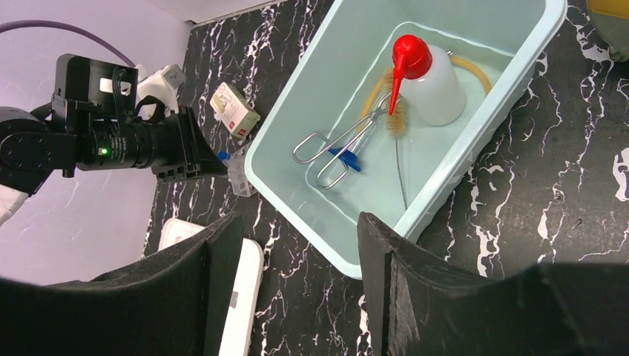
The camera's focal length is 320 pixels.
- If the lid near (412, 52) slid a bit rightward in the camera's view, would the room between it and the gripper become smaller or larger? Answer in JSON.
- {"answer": "larger"}
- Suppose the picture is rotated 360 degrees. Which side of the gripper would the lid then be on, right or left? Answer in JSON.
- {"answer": "right"}
